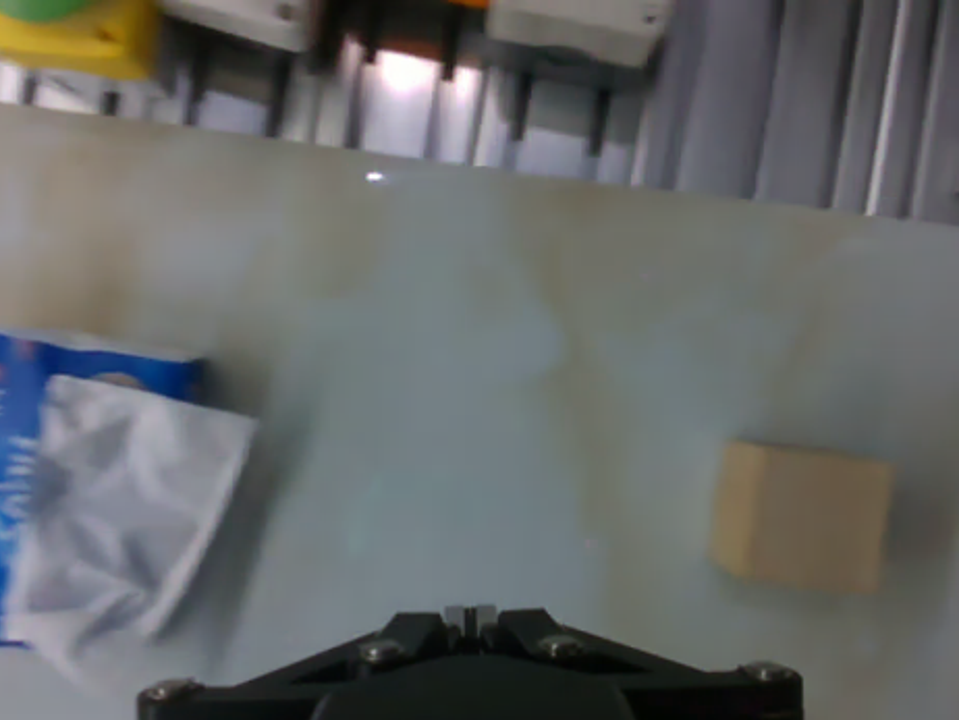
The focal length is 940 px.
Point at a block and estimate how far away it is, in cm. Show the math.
Location: (802, 499)
Endpoints: (715, 505), (886, 529)
Apparent size = sqrt((886 - 715)**2 + (529 - 505)**2) = 173 px
True size ~ 7.7 cm
Depth = focal length * true size / apparent size = 940 * 7.7 / 173 = 41.8 cm
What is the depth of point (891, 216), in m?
0.48
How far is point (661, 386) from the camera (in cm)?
47.0
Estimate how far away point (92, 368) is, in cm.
41.5
